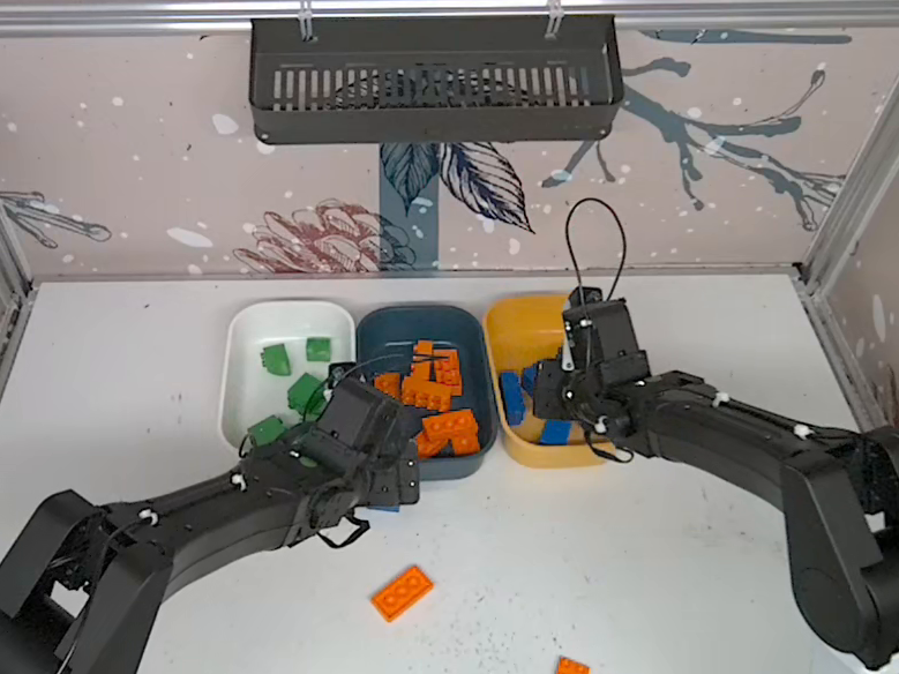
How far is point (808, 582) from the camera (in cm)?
55.2
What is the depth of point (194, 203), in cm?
118.4
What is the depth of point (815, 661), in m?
0.592
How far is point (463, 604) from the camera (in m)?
0.915
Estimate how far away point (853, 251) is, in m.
1.199
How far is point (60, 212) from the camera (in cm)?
119.4
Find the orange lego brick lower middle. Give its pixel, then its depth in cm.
(458, 427), 104.1 cm
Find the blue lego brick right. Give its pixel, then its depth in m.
(515, 420), 1.054 m
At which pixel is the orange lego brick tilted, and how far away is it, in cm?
(410, 586), 92.0 cm
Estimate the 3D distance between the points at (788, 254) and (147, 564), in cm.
110.6
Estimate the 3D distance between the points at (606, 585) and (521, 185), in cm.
55.5
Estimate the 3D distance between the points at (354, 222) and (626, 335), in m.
0.523
